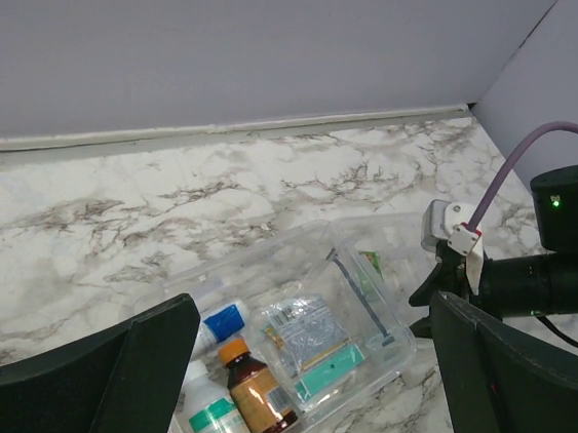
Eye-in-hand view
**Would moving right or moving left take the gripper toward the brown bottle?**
left

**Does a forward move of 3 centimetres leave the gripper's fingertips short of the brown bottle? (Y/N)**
Y

